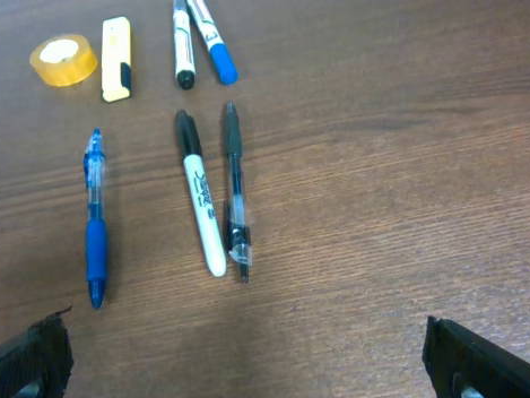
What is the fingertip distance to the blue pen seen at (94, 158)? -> 21.4 cm
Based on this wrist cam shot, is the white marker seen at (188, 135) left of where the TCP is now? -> yes
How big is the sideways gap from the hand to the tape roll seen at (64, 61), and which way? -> left 16.6 cm
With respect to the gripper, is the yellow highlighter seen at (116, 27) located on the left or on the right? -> left
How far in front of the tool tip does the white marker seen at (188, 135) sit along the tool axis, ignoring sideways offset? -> 18.6 cm
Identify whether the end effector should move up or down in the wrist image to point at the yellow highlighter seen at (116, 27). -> up
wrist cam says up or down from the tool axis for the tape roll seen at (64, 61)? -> up
